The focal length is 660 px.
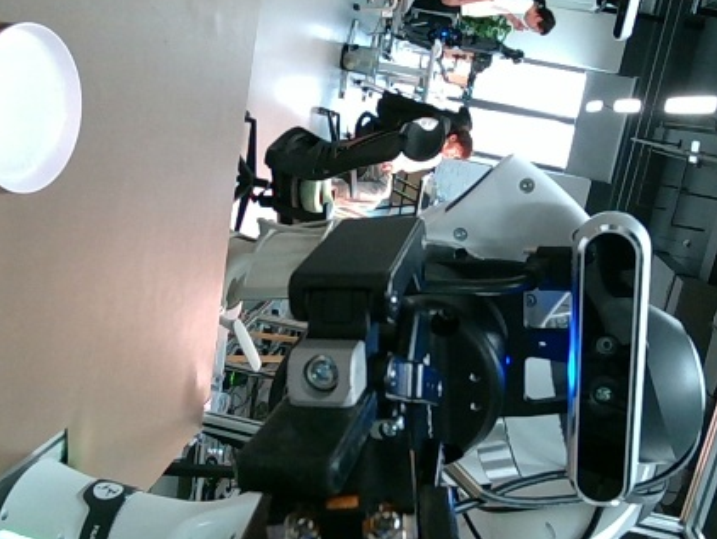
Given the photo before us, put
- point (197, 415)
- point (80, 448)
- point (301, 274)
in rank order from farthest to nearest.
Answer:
point (197, 415) > point (80, 448) > point (301, 274)

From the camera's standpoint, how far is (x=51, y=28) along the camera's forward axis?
0.781 meters

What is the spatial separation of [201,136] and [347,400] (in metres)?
1.191

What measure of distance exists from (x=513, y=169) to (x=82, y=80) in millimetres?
743

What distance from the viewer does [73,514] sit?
85.9 cm

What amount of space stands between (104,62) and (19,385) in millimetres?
436

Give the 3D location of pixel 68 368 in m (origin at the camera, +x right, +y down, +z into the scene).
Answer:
(-0.414, 0.142, 0.966)

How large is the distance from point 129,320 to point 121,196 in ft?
0.751

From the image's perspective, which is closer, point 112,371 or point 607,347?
point 607,347

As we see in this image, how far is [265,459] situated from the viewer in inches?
5.10

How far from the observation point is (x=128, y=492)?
910 millimetres

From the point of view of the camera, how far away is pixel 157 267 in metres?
1.196

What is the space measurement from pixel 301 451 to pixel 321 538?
1.7cm

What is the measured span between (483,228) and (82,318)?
2.779 ft

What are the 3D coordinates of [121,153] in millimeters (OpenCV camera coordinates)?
(-348, -170, 991)

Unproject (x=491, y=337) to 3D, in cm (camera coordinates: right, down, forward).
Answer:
(4.4, 2.3, 21.7)

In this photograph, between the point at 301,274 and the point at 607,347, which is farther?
the point at 607,347

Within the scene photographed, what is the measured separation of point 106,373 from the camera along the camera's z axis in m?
1.080

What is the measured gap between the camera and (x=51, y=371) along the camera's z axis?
0.924 metres

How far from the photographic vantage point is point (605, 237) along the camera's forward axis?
0.658ft

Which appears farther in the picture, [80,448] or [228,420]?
[228,420]

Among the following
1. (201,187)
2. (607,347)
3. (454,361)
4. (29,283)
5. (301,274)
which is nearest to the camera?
(301,274)

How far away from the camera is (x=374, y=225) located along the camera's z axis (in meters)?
0.213
